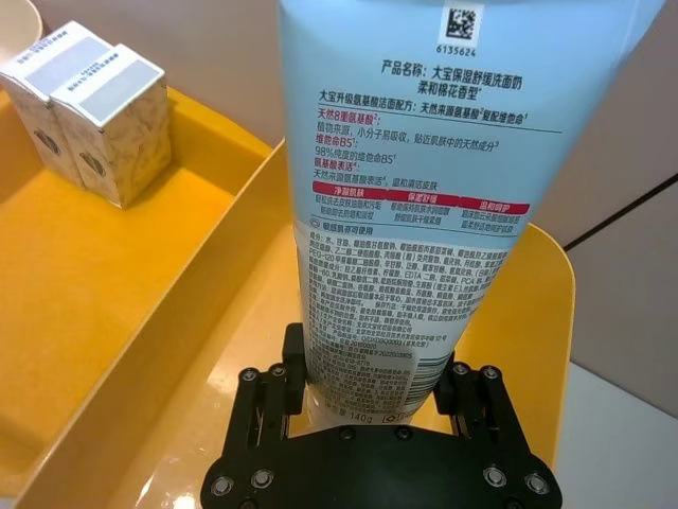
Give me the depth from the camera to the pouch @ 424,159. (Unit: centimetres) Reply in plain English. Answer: Seen from the camera, the pouch @ 424,159 lies at a depth of 8.7 cm.
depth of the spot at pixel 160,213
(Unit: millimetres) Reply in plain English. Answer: The camera is separated from the spot at pixel 160,213 by 333 mm.
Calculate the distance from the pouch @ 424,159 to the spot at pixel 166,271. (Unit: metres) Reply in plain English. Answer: Taking depth into account, the pouch @ 424,159 and the spot at pixel 166,271 are 0.275 m apart.
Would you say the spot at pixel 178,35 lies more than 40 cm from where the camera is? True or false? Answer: False.
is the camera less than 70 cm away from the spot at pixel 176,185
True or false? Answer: True.
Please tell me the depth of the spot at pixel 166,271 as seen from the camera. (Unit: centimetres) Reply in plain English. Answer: The spot at pixel 166,271 lies at roughly 31.5 cm from the camera.
